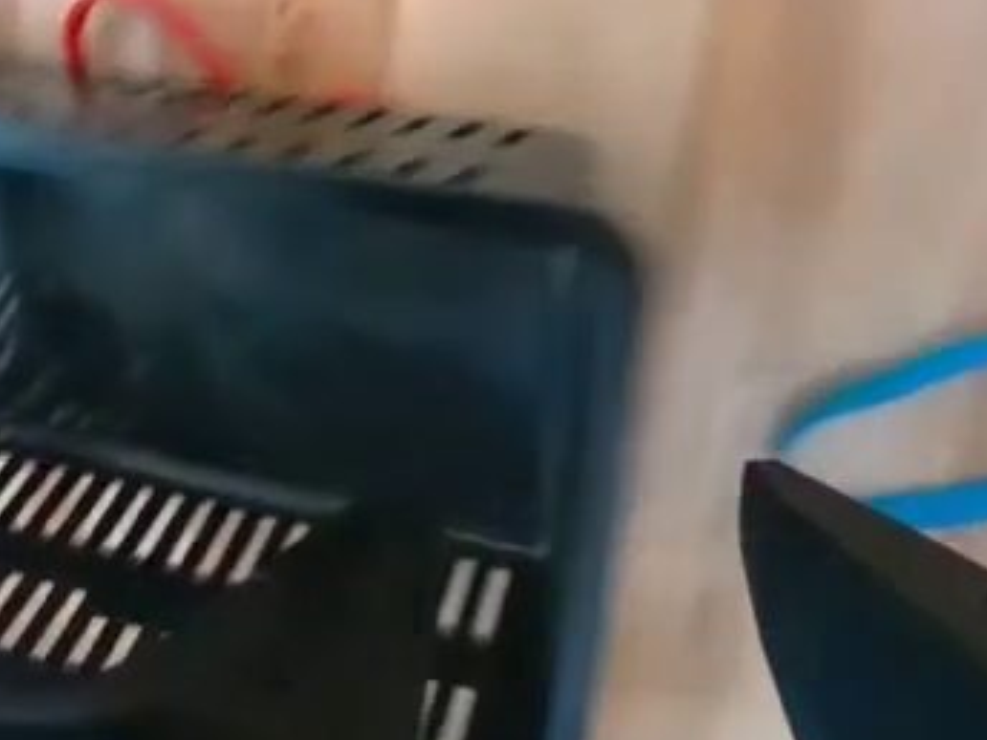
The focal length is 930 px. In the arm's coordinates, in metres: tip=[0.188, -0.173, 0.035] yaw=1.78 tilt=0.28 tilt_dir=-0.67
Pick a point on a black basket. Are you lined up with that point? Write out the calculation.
Black basket: pixel (18, 354)
Spot straight below the gripper: (644, 296)
Error right in the picture ≈ -0.122 m
Error up in the picture ≈ -0.024 m
Picture right, in the arm's axes = (cos(yaw), sin(yaw)) = (cos(1.78), sin(1.78)) = (-0.208, 0.978)
Picture up, in the arm's axes = (-sin(yaw), cos(yaw)) = (-0.978, -0.208)
Move = error right × picture right + error up × picture up = -0.122 × (-0.208, 0.978) + (-0.024) × (-0.978, -0.208) = (0.049, -0.114) m
Target = tip + move = (0.188, -0.173) + (0.049, -0.114) = (0.237, -0.287) m
Distance to move = √(0.049² + (-0.114)²) = 0.124 m
Lined up (within 0.02 m)? 0.124 ≥ 0.02, so no
